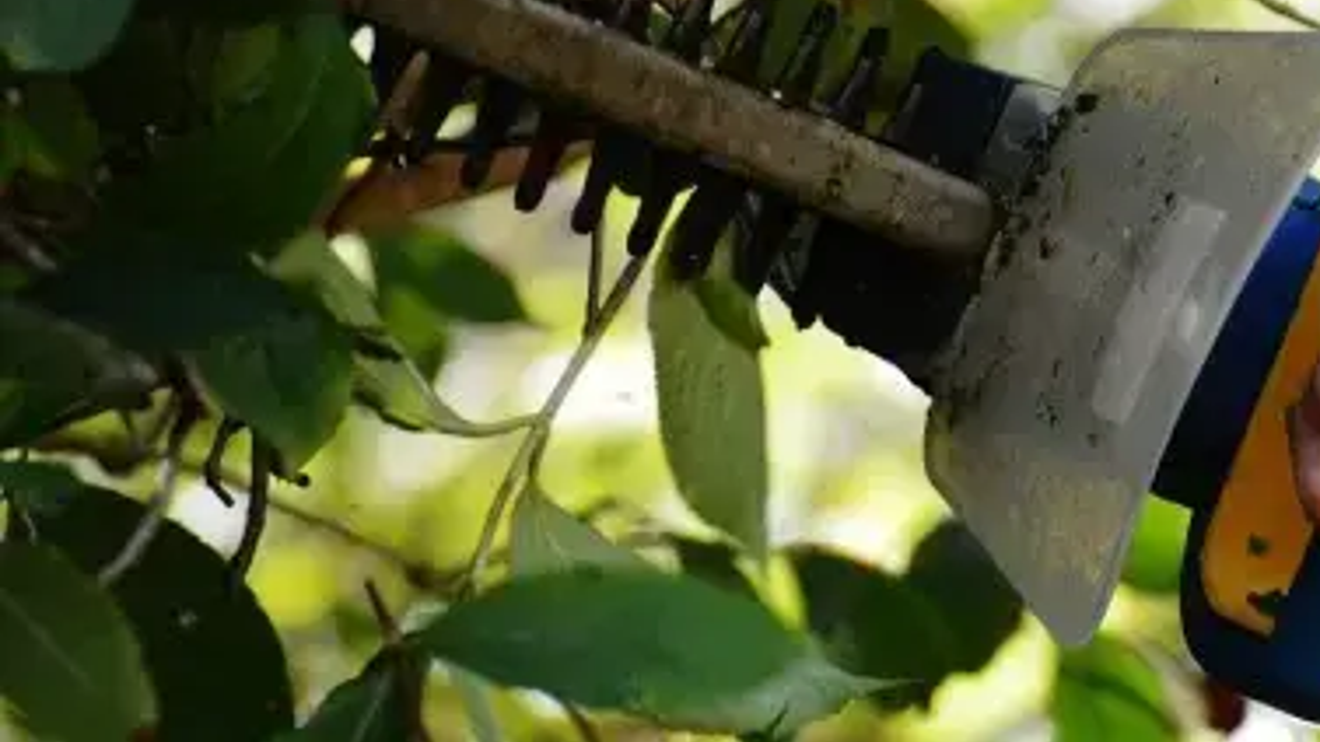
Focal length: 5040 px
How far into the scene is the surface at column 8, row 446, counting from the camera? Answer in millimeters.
Depth: 1170 millimeters.

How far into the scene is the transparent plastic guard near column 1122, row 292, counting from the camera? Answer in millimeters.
Depth: 1372 millimeters.

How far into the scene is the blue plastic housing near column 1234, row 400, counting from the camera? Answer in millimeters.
Depth: 1430 millimeters.

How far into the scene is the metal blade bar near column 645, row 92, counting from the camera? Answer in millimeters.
Depth: 1302 millimeters.

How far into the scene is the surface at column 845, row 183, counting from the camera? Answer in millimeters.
Depth: 1354 millimeters.

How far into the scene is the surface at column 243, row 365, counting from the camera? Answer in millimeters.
Depth: 1087 millimeters.

